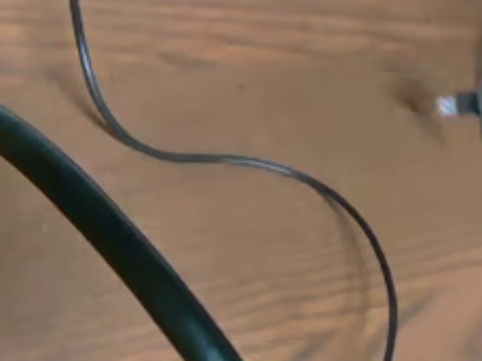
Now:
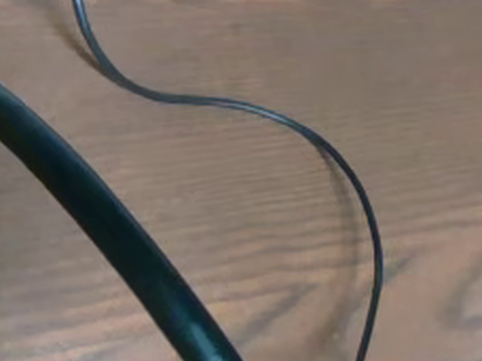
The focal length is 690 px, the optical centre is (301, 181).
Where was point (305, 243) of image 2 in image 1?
[319, 291]
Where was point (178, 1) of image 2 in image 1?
[186, 66]
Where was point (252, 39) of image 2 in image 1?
[258, 97]
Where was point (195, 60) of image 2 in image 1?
[204, 121]
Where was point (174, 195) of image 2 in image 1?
[189, 251]
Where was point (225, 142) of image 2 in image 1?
[236, 197]
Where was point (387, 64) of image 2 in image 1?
[392, 112]
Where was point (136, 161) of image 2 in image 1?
[151, 221]
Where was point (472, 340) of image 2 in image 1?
out of view
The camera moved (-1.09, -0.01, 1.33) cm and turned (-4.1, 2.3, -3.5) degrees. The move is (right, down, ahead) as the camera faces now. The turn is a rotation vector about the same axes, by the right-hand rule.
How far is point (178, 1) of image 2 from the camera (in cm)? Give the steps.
Match in image 1: (186, 66)
Lens distortion: small
Corrected for the turn = (186, 66) rotated by (4.1, -2.3, 3.5) degrees = (164, 6)
Shift in x = 164 − 178 = -14 px
Pixels from centre = 164 − 301 = -137 px
Depth = (focal length × move right − pixels from centre × move ahead) ÷ shift = (690 × (-1.09) − (-137) × 1.33) ÷ (-14) = (-752.1 − (-182.21)) ÷ (-14) = -569.89 ÷ (-14) = 40.7 cm
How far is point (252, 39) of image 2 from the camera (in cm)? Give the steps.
Match in image 1: (258, 97)
Lens distortion: small
Corrected for the turn = (258, 97) rotated by (4.1, -2.3, 3.5) degrees = (236, 43)
Shift in x = 236 − 252 = -16 px
Pixels from centre = 236 − 301 = -65 px
Depth = (focal length × move right − pixels from centre × move ahead) ÷ shift = (690 × (-1.09) − (-65) × 1.33) ÷ (-16) = (-752.1 − (-86.45)) ÷ (-16) = -665.65 ÷ (-16) = 41.6 cm
